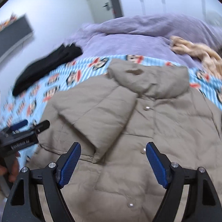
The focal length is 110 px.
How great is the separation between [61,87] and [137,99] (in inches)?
11.37

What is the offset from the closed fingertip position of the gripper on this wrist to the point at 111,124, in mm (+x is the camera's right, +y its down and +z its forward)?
(-2, -18, 76)

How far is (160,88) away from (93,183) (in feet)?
0.847

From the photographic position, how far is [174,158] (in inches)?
6.27

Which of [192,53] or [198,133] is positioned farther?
[192,53]

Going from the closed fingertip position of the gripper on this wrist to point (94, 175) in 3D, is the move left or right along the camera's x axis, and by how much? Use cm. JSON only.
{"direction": "left", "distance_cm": 3.5}

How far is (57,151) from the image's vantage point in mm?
200

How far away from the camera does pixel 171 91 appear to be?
22.9 cm

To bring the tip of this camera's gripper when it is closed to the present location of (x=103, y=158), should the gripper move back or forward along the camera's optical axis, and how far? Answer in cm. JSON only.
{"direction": "forward", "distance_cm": 6.0}

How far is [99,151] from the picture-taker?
0.176 meters

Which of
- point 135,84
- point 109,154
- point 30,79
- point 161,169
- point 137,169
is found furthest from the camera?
point 30,79

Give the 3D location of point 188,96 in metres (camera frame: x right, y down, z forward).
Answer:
(0.201, -0.042, 0.217)

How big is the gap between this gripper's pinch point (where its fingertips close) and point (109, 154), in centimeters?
7.7

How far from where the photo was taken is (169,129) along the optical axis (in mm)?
201

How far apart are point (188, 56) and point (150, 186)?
1.791 feet

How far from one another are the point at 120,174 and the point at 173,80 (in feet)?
0.814

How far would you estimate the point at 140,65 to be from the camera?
28.4 centimetres

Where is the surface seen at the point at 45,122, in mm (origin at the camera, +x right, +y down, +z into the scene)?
(-130, 20, 178)

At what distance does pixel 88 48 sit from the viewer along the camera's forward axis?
1.803 ft

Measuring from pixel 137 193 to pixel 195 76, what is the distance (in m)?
0.401

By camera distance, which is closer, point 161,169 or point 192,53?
point 161,169

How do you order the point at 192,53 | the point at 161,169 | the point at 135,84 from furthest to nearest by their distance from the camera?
the point at 192,53 > the point at 135,84 > the point at 161,169

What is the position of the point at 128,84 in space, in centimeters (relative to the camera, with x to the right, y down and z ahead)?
(4.3, -6.7, 25.4)

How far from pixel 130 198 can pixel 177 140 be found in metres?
0.148

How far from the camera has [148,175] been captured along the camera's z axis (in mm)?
148

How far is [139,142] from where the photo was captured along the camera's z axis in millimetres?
197

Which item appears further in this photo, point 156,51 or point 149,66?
point 156,51
